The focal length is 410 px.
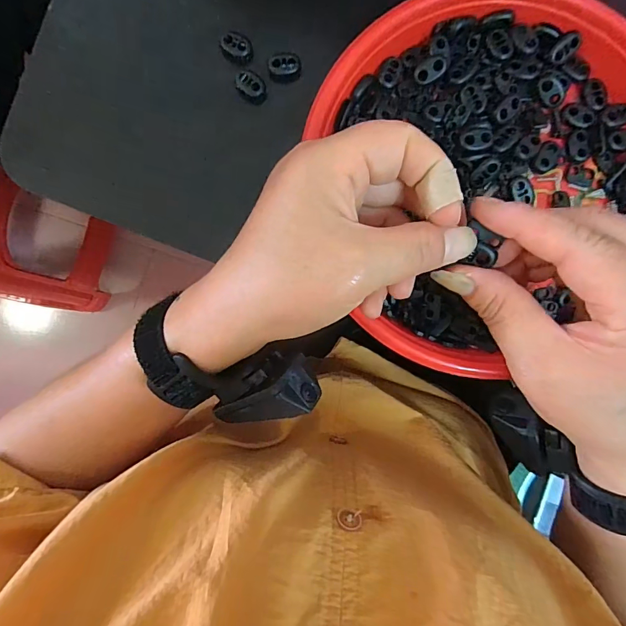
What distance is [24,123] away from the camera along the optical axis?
0.27 metres

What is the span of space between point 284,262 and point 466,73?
20.6 centimetres

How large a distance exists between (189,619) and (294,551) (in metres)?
0.06

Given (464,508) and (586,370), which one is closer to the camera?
(586,370)

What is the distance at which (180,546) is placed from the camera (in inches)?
7.37

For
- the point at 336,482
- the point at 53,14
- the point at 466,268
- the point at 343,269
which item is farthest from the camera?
the point at 53,14

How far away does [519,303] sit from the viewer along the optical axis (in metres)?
0.19

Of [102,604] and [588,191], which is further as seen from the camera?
[588,191]

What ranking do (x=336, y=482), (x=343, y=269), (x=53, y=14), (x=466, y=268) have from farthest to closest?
(x=53, y=14) → (x=336, y=482) → (x=466, y=268) → (x=343, y=269)

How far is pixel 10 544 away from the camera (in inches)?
7.32

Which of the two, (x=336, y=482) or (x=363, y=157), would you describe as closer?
(x=363, y=157)

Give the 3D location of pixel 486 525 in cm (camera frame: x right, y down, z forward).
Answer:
(9.9, 12.2, 23.8)

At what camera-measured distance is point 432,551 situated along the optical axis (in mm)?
204

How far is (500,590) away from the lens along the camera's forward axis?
0.19 metres

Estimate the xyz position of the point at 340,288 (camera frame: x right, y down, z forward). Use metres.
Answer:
(0.011, -0.010, 0.169)

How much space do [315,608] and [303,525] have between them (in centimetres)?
3.5

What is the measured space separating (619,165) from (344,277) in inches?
9.34

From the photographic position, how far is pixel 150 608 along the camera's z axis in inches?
6.09

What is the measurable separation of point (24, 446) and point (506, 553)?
284 mm

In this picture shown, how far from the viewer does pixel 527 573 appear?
8.84 inches

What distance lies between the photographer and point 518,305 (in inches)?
7.55

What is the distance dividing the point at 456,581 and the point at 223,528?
111 mm

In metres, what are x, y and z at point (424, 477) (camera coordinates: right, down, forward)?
(0.070, 0.104, 0.259)
